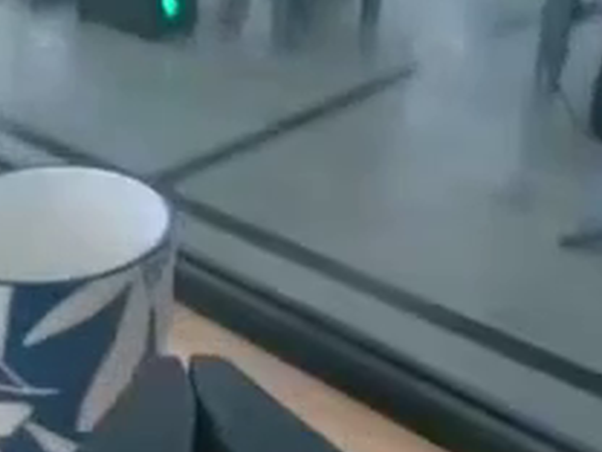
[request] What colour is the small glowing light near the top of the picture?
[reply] Green
[request] camera to pixel (x=586, y=375) distance pls
Use feet. Reply in plain English.
[reply] It's roughly 6.5 ft from the lens.
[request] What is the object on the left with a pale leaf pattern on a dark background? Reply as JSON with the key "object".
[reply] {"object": "cup"}
[request] farther from camera: pixel (x=114, y=305) than pixel (x=235, y=56)?
[reply] no
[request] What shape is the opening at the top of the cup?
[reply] The opening is round, appearing as an oval from this angle.
